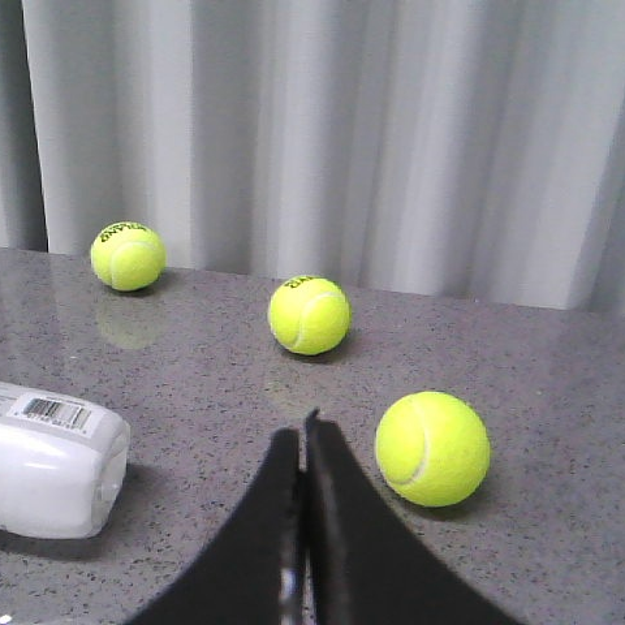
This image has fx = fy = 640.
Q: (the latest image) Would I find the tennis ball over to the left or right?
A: right
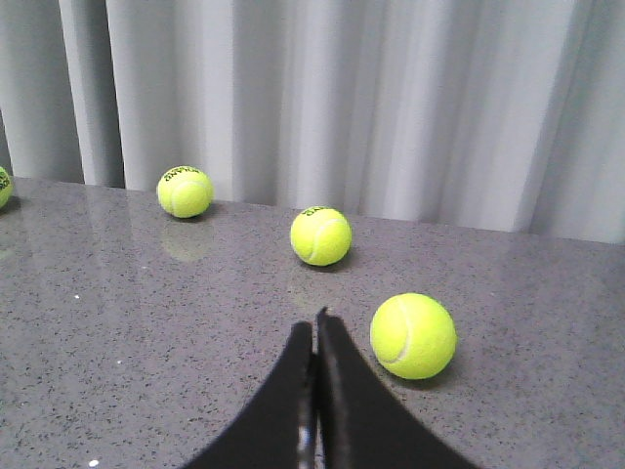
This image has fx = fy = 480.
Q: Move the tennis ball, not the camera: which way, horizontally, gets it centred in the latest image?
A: left
